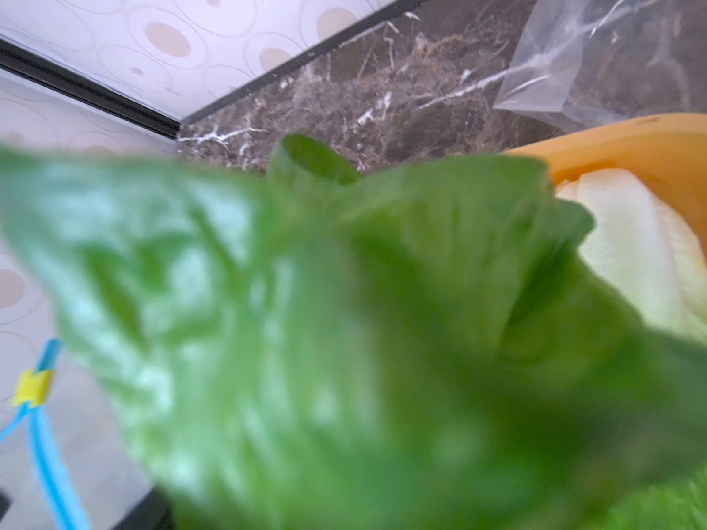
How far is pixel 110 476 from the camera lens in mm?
541

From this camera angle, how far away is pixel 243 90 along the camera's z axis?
470 millimetres

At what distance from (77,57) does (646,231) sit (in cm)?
70.7

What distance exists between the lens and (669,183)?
16.8cm

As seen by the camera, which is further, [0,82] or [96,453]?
[96,453]

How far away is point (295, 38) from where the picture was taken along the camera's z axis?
0.399 m

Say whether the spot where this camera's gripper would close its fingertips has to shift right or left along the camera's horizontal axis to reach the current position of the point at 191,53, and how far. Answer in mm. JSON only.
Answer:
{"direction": "left", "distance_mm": 243}

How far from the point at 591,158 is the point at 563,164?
12 millimetres

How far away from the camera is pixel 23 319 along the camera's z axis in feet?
1.445

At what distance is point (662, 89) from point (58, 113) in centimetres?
77.0

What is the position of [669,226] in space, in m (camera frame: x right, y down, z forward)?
(0.145, -0.017, 0.147)

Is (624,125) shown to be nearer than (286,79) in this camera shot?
Yes

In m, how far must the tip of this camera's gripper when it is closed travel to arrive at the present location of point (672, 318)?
0.144

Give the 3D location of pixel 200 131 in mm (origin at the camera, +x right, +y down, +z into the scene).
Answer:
(-280, -227, 521)

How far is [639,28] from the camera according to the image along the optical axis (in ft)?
0.697

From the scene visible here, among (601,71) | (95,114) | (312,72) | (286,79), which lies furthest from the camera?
(95,114)

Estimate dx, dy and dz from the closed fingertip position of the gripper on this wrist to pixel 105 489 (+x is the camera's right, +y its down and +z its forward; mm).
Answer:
(-468, 349, 440)

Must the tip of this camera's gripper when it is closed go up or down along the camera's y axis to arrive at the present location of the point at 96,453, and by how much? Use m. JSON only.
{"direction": "down", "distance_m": 0.278}

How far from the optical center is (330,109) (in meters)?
0.356

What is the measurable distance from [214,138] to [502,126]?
44.5 centimetres

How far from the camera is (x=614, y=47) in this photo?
21.9 centimetres

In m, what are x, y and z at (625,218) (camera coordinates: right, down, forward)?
(0.128, -0.020, 0.149)

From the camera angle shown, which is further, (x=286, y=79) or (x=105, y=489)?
(x=105, y=489)

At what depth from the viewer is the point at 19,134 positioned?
1.429ft

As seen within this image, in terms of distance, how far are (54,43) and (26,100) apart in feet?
0.347

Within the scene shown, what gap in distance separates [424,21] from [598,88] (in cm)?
16.8

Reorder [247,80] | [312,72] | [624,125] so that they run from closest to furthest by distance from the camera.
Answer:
1. [624,125]
2. [312,72]
3. [247,80]
